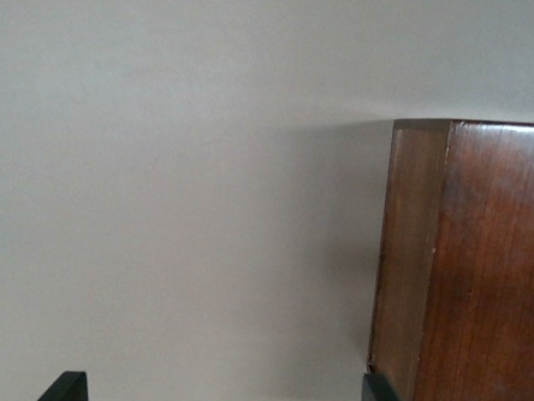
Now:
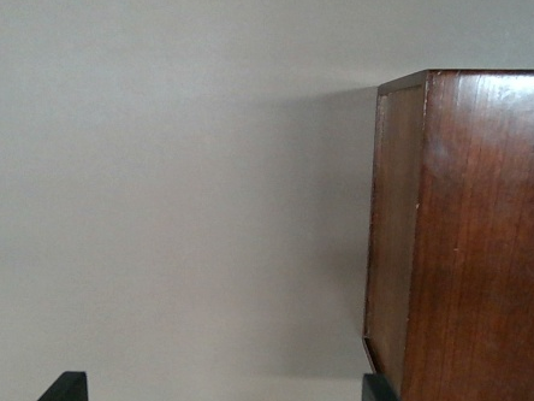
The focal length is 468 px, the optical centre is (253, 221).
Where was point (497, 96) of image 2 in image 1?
[517, 148]
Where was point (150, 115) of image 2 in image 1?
[167, 135]
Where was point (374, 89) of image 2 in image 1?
[390, 122]
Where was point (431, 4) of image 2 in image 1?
[450, 41]
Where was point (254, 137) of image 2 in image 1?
[269, 163]
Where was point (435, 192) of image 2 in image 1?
[452, 237]
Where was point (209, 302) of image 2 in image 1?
[217, 322]
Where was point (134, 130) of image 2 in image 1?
[150, 150]
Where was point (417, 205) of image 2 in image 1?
[434, 249]
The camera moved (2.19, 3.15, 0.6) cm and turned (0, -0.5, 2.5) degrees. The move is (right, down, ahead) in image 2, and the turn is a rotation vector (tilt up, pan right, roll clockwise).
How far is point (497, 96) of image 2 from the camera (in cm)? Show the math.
Same point in image 1: (517, 148)
Lens distortion: small
Corrected for the turn = (517, 148) rotated by (0, 0.5, -2.5) degrees = (519, 136)
Parallax in y = 136 - 96 = 40 px
Pixels from centre = 136 - 221 = -85 px
Depth = (focal length × move down - pixels from centre × move ahead) / parallax = (468 × 3.15 - (-85) × 0.6) / 40 = (1474.2 - (-51)) / 40 = 1525.2 / 40 = 38.1 cm
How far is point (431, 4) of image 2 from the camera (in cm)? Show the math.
Same point in image 1: (450, 41)
Lens distortion: small
Corrected for the turn = (450, 41) rotated by (0, 0.5, -2.5) degrees = (447, 32)
Parallax in y = 32 - 4 = 28 px
Pixels from centre = 32 - 221 = -189 px
Depth = (focal length × move down - pixels from centre × move ahead) / parallax = (468 × 3.15 - (-189) × 0.6) / 28 = (1474.2 - (-113.4)) / 28 = 1587.6 / 28 = 56.7 cm
